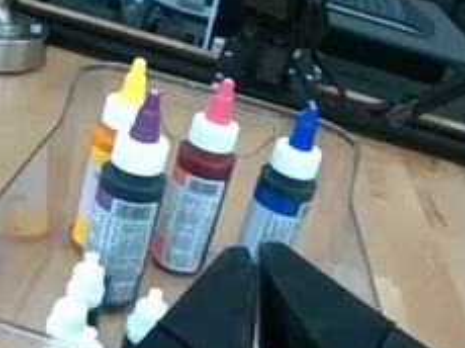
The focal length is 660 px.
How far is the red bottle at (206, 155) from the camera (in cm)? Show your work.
Physical size: about 12.2 cm
Edge pixels: (172, 272), (229, 80)
Size in the image = sqrt((229 - 172)^2 + (272 - 80)^2) = 200 px
Depth = focal length * physical size / size in the image = 660 * 12.2 / 200 = 40.3 cm
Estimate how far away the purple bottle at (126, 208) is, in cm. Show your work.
Physical size: about 11.5 cm
Edge pixels: (103, 301), (155, 93)
Size in the image = sqrt((155 - 103)^2 + (301 - 93)^2) = 214 px
Depth = focal length * physical size / size in the image = 660 * 11.5 / 214 = 35.5 cm
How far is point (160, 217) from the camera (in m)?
0.398
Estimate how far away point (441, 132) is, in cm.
76.9
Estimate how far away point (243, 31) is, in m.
0.736
